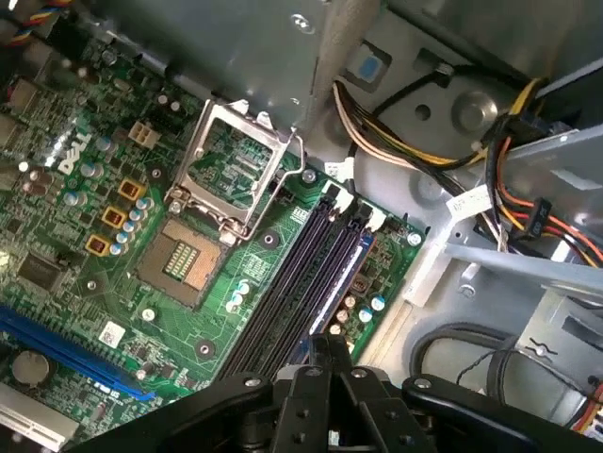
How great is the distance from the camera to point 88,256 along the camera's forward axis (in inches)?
8.46

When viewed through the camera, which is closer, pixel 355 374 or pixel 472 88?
pixel 355 374

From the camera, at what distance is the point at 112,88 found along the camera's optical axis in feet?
0.694

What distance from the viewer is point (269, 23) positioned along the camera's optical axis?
0.098 metres

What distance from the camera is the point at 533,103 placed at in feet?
0.616

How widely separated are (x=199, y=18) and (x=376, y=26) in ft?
0.460

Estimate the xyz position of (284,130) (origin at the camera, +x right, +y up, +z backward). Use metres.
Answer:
(-0.010, 0.052, -0.193)

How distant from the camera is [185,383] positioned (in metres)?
0.220

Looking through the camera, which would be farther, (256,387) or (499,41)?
(499,41)

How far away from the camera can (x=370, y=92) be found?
22.6cm

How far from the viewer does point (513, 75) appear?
21.8 cm

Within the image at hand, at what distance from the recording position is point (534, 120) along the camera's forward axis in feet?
0.521

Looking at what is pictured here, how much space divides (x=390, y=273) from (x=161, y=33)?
0.565 ft

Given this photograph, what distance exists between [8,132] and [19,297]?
0.094m

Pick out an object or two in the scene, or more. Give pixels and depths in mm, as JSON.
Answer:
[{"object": "processor socket", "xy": [184, 260], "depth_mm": 217}, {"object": "ram", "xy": [346, 270], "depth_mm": 207}]

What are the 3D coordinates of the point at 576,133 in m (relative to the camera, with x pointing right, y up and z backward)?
(0.105, 0.037, -0.141)

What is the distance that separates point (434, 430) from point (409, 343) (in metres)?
0.144

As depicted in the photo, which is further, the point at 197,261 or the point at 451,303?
the point at 451,303
